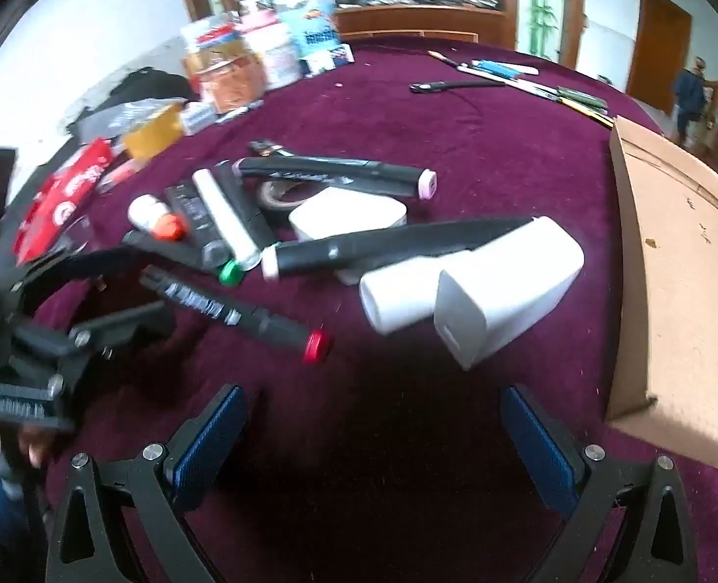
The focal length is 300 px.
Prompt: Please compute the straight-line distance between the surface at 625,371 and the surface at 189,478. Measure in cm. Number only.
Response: 16.7

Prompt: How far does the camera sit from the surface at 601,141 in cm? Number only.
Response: 23.8

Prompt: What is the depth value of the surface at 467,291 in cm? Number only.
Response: 8.7

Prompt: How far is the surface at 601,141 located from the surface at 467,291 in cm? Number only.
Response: 34.5

